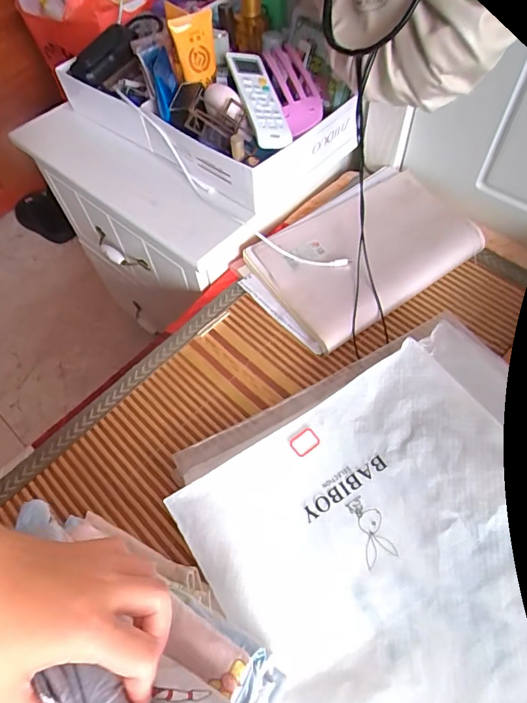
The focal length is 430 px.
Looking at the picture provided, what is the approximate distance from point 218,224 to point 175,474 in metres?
0.30

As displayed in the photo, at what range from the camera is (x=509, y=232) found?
0.55 meters

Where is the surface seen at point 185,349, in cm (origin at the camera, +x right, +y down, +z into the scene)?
(-9.5, -0.3, 51.8)

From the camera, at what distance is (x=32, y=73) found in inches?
39.80

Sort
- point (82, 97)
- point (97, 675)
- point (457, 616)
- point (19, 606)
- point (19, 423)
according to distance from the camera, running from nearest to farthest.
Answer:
point (19, 606) < point (97, 675) < point (457, 616) < point (82, 97) < point (19, 423)

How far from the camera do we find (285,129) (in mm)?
504

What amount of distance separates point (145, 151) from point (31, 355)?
61.4 cm

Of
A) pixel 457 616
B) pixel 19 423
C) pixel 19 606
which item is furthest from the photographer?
pixel 19 423

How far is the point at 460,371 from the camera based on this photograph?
41.6 cm

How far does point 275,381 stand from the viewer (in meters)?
0.50

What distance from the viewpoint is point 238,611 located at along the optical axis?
366 millimetres

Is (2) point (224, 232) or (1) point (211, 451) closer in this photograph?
(1) point (211, 451)

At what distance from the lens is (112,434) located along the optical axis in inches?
18.56

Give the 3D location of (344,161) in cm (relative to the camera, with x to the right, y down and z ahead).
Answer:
(11.9, -27.8, 62.7)

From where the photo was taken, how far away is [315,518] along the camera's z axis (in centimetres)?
40.0

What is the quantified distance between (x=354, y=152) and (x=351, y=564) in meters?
0.54

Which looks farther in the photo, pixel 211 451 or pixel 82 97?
pixel 82 97

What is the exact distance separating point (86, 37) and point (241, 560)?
88.7 centimetres

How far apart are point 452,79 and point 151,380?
1.399 feet

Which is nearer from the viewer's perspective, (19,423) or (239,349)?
(239,349)

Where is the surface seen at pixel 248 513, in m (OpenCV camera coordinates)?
(-0.014, 0.149, 0.396)

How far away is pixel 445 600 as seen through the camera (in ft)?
1.19

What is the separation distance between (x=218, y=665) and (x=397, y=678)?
0.16 metres
